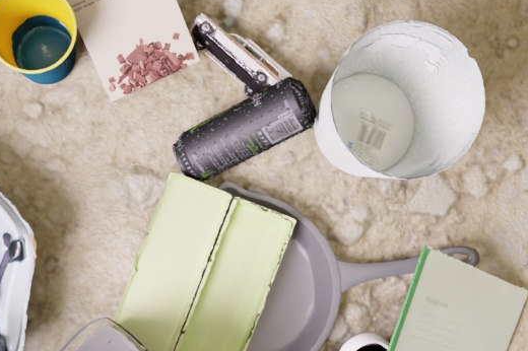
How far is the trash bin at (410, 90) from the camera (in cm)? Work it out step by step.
Opposite edges: (319, 100), (486, 100)
Real size ≈ 15.4 cm
Size in pixels = 486 − 319 = 167 px
Focal length ≈ 930 px
Depth = focal length × real size ÷ size in pixels = 930 × 15.4 ÷ 167 = 85.8 cm
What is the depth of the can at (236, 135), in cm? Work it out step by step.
Opposite edges: (177, 164), (310, 96)
Real size ≈ 14.3 cm
Size in pixels = √((310 − 177)² + (164 − 96)²) = 149 px
Depth = focal length × real size ÷ size in pixels = 930 × 14.3 ÷ 149 = 89.3 cm
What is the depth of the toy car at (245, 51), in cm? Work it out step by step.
Opposite edges: (194, 18), (273, 85)
Real size ≈ 10.2 cm
Size in pixels = √((273 − 194)² + (85 − 18)²) = 104 px
Depth = focal length × real size ÷ size in pixels = 930 × 10.2 ÷ 104 = 91.2 cm
